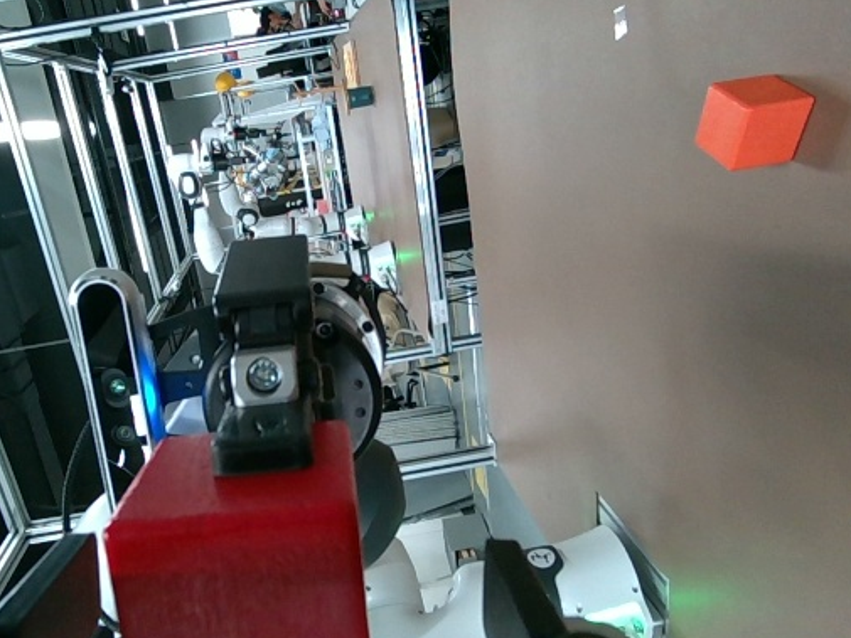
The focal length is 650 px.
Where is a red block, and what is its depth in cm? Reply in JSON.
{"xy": [236, 571], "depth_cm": 13.8}
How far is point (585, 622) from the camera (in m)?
0.759
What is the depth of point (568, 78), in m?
0.831
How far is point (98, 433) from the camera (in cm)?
30.0
